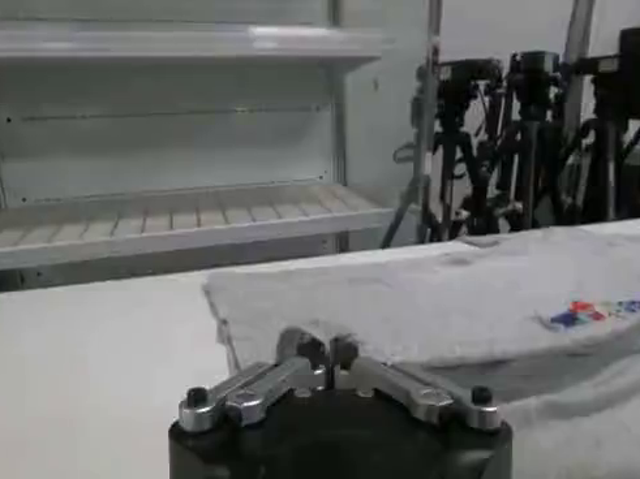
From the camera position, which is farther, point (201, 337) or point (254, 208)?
point (254, 208)

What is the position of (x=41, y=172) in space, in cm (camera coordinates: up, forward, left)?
(17.1, 106.0, 71.3)

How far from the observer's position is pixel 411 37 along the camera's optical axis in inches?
33.19

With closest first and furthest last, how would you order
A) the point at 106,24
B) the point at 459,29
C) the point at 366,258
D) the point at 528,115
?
the point at 366,258
the point at 106,24
the point at 528,115
the point at 459,29

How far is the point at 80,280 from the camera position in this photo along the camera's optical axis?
113.0 cm

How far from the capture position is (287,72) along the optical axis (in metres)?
1.184

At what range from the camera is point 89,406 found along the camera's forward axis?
27.7 cm

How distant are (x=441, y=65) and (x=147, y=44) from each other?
719 millimetres

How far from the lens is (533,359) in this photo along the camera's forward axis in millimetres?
327

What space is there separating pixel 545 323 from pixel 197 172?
100.1cm

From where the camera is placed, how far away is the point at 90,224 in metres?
0.916

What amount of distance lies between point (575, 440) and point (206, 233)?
0.740 meters

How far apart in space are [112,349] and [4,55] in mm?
638

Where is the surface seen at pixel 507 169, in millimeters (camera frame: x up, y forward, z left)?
(189, 1194, -508)

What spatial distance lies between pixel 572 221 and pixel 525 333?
1.313 meters

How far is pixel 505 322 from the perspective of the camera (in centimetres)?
38.4

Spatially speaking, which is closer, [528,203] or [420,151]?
[420,151]

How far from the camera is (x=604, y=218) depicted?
130.0cm

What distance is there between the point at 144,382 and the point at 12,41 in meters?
0.692

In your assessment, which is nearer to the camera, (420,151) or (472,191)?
(420,151)

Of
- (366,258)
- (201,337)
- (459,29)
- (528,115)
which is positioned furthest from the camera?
(459,29)

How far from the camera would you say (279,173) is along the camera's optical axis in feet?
4.115

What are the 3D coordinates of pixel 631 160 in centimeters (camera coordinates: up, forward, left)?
(24.5, 137.7, -96.5)
